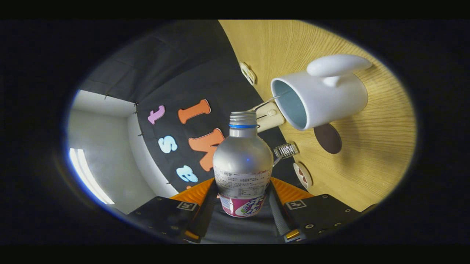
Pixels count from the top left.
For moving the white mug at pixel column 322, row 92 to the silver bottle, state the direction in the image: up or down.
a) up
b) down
b
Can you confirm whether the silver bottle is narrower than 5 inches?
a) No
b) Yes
b
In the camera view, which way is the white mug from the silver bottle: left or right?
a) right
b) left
a
